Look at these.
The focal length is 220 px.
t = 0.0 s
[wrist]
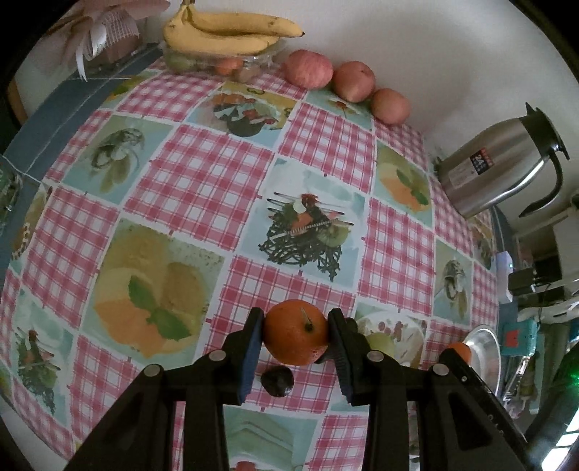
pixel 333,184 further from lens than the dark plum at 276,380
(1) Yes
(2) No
1
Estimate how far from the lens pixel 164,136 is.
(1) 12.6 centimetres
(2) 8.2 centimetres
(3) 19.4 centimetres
3
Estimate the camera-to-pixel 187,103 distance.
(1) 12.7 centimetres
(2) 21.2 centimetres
2
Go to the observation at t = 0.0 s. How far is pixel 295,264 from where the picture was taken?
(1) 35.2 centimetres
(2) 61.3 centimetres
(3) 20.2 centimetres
3
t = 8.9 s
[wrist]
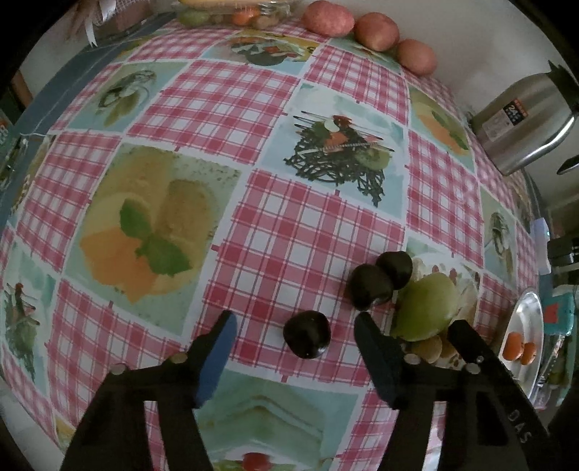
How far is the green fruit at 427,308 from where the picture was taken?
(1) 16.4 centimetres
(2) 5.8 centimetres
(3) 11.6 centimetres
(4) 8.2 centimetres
3
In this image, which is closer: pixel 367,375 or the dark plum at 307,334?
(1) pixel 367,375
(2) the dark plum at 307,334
2
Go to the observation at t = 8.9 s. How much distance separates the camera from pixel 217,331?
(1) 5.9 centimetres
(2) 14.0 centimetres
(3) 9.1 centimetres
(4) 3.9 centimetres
3
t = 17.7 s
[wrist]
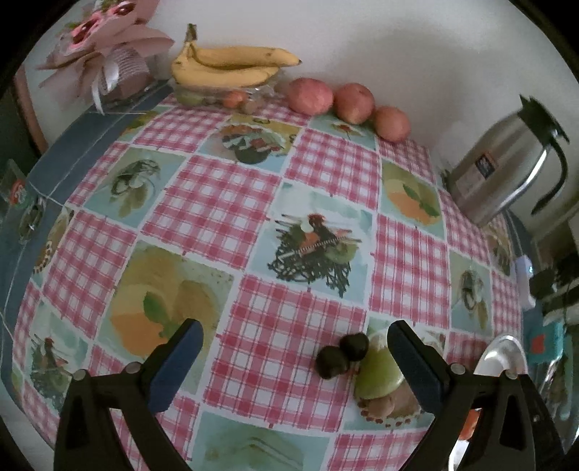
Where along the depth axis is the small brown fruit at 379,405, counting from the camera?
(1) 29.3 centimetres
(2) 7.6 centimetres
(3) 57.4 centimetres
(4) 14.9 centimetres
4
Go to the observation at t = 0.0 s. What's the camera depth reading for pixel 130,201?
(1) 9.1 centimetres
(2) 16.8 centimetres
2
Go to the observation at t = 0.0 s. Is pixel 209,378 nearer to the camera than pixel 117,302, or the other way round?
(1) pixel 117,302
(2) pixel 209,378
2
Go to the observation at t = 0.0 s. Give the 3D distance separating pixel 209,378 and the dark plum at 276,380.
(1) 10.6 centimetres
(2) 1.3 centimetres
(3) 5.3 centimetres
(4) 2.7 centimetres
1
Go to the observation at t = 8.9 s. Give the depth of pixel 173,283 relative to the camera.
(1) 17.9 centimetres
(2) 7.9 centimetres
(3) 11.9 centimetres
3
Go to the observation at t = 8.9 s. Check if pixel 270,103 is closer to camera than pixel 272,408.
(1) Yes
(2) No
2
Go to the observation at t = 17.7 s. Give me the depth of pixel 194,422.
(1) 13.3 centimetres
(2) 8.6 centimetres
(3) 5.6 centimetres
1
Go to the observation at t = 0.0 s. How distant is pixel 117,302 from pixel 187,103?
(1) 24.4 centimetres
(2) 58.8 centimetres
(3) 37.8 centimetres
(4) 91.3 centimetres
1
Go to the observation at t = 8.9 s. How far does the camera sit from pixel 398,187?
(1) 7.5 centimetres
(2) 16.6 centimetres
2
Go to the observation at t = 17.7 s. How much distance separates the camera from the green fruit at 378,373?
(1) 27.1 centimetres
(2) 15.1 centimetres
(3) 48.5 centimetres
2
